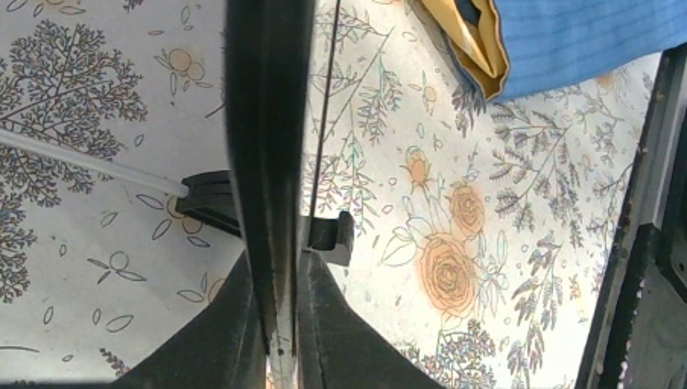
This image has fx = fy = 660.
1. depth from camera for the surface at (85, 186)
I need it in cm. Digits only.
21.8
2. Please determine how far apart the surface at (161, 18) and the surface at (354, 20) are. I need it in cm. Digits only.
11.1
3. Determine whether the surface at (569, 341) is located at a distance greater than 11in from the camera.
yes
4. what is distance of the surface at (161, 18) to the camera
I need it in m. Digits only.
0.256
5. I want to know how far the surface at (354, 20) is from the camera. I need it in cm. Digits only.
33.2
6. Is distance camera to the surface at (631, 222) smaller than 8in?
no
